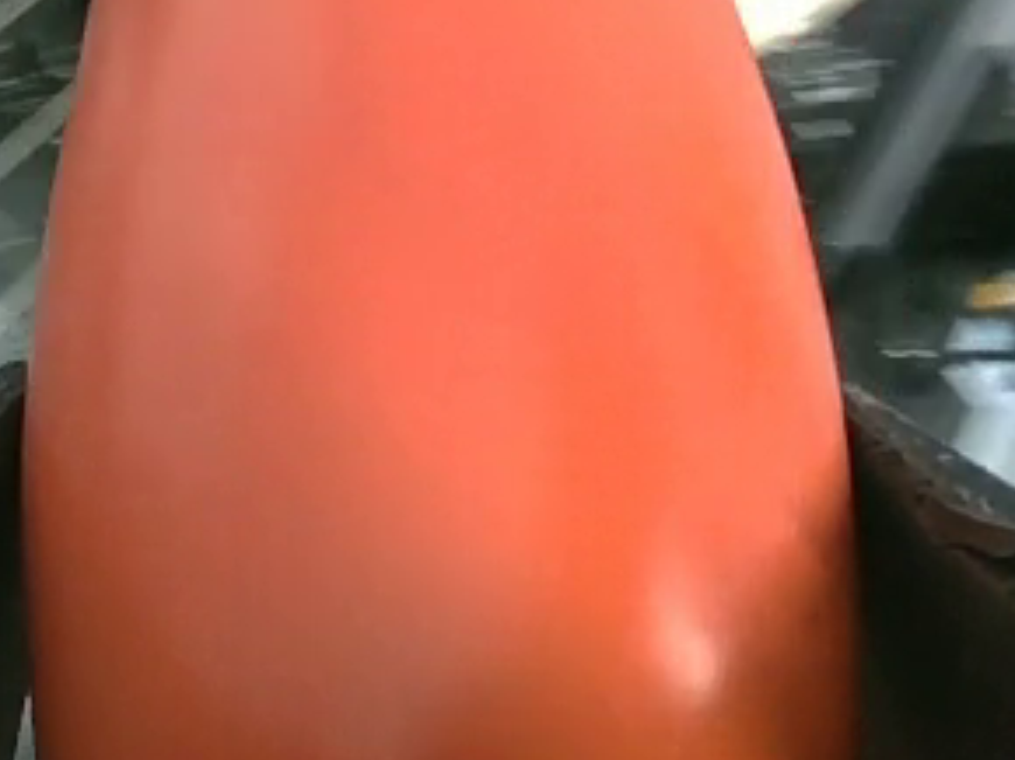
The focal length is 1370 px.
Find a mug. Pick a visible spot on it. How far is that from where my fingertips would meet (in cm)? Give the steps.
Where the fingertips would meet: pixel (442, 404), depth: about 14.9 cm
Mug: pixel (442, 607), depth: about 8.6 cm
Forward = object depth - fingertip depth = 8.6 - 14.9 = -6.3 cm
Right of the fingertips: about 0.1 cm
Down from the fingertips: about 0.5 cm
Straight-line distance = sqrt(forward^2 + right^2 + down^2) = sqrt((-6.3)^2 + 0.1^2 + 0.5^2) = 6.3 cm
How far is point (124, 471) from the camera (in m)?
0.099
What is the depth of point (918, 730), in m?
0.113
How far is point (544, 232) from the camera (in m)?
0.103
